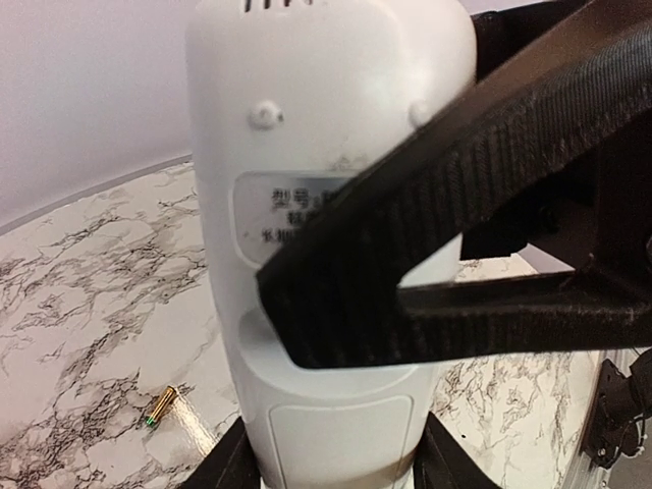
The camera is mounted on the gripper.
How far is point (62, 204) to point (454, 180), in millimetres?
About 527 millimetres
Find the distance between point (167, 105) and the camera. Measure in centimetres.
About 45 centimetres
